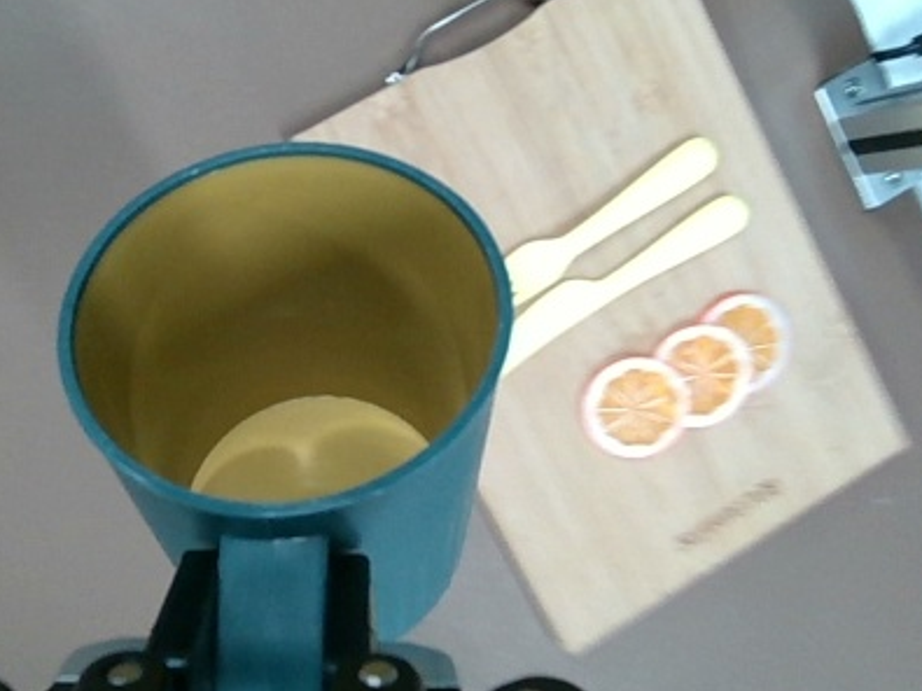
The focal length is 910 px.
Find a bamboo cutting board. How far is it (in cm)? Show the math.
Position in the image: (538, 124)
Opposite edges: (488, 44), (739, 550)
Apparent span = √((739 − 488)² + (550 − 44)²) = 565 px
Physical span ≈ 32.9 cm
Depth = focal length × physical span / apparent span = 910 × 32.9 / 565 = 53.0 cm
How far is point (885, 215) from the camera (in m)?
0.540
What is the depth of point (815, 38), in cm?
52.7
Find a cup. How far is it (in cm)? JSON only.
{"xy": [283, 330], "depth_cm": 21.2}
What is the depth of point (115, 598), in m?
0.487
